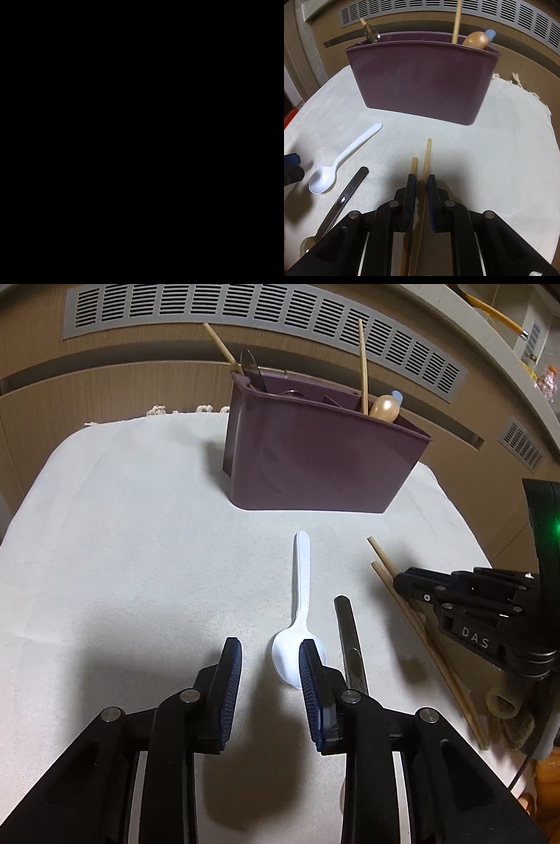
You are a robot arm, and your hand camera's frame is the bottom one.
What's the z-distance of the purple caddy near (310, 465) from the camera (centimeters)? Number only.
20.0
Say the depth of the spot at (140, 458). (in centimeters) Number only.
23.3
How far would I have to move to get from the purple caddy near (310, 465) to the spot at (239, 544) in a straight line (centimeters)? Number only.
8.4
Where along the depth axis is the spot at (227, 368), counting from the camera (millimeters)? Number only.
262
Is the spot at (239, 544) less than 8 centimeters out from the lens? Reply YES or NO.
NO
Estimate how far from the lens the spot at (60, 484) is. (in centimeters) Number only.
18.5
